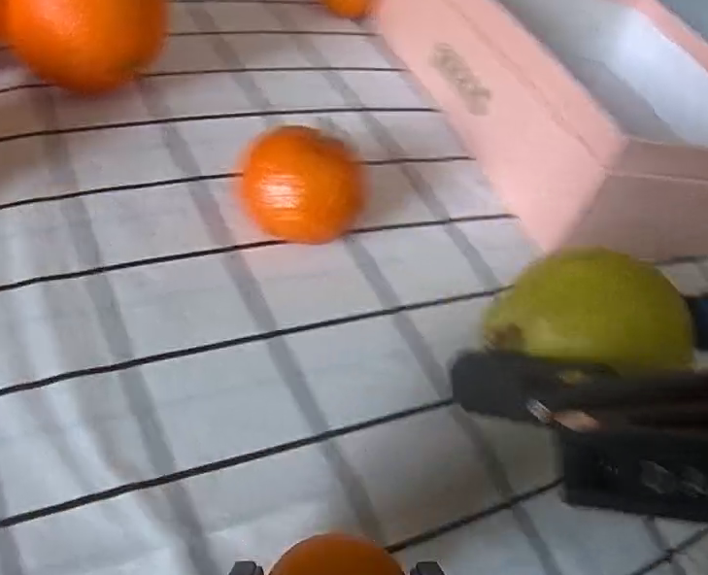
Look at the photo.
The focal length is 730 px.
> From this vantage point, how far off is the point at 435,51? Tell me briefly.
From the viewpoint of this photo, the point at 435,51 is 354 millimetres away.
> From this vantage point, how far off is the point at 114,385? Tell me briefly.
From the viewpoint of this photo, the point at 114,385 is 199 millimetres away.
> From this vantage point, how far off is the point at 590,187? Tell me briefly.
From the viewpoint of this photo, the point at 590,187 is 275 millimetres away.
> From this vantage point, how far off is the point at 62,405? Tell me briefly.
From the viewpoint of this photo, the point at 62,405 is 189 millimetres away.
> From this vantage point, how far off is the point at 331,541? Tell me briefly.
From the viewpoint of this photo, the point at 331,541 is 130 millimetres away.
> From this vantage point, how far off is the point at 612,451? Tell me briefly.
From the viewpoint of this photo, the point at 612,451 is 129 millimetres away.
